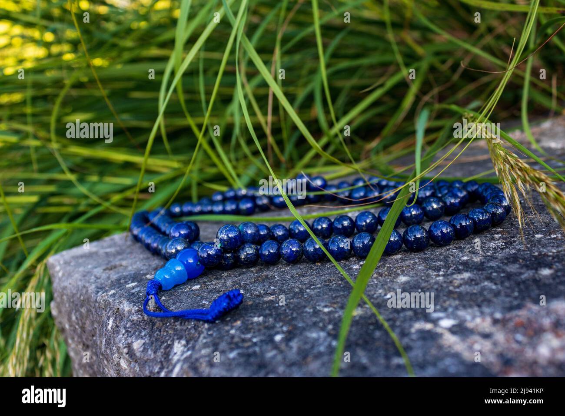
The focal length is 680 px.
[INFO] distance between the blue braided tassel at (194, 314) and the blue mala beads at (299, 235) (centimetres): 6.1
[INFO] depth to the blue braided tassel at (194, 314) (centimetres): 20.1
[INFO] sensor-to-light blue guru bead at (171, 274) distance (centimetres): 22.6
[INFO] 3D dist the light blue guru bead at (171, 274) to the spot at pixel (257, 230) (centimetres): 3.6
[INFO] true distance the spot at pixel (387, 353) to the spot at pixel (531, 299) (centimetres): 4.2
